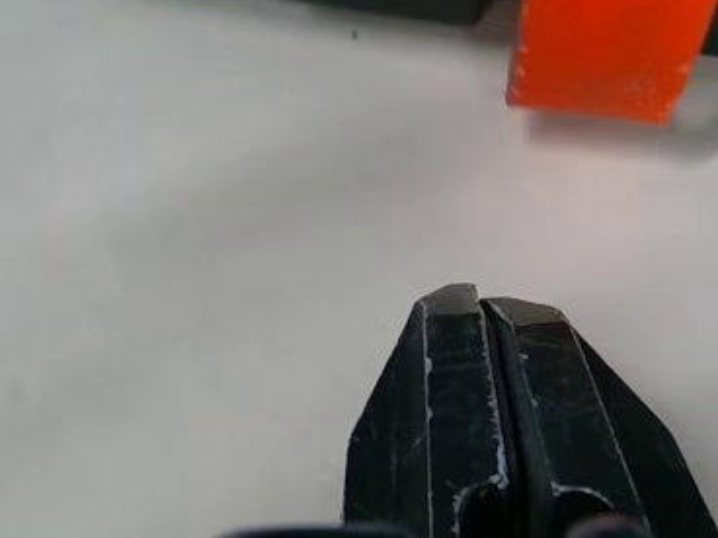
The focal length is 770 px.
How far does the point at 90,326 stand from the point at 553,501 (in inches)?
3.51

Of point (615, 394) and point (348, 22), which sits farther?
point (348, 22)

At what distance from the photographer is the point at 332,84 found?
14.2 centimetres

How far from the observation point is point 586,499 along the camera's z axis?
6.1cm

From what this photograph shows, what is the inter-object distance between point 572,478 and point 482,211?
0.072m

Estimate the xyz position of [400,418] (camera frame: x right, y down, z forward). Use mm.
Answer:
(4, 14, 71)

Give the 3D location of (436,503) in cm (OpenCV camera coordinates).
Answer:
(0.6, 1.9, 6.0)

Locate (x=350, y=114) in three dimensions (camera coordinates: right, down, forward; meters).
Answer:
(-0.001, -0.028, 0.139)

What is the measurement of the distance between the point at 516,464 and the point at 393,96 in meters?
0.088

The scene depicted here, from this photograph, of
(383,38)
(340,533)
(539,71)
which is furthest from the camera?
(383,38)

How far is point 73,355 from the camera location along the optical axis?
0.413ft

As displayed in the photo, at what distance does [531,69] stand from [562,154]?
0.022 m

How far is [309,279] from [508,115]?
0.046 m

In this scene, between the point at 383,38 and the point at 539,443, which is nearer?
the point at 539,443

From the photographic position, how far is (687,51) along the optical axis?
10.4cm

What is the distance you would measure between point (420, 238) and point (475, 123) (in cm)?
2.4

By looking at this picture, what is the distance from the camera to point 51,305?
0.130m

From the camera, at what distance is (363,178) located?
5.24 inches

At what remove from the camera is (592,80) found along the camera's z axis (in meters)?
0.112

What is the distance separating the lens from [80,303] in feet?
0.424

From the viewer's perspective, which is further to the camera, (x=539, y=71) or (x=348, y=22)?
(x=348, y=22)

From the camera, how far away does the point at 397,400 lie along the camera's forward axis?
73mm

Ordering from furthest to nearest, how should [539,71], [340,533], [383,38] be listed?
[383,38], [539,71], [340,533]
